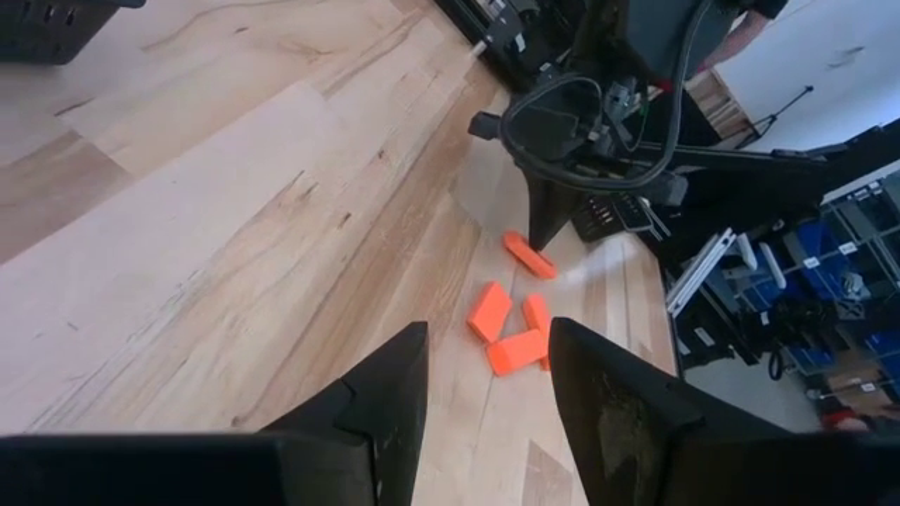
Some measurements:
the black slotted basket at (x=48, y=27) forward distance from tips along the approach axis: 9 cm
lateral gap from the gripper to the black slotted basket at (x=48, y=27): 16 cm to the left
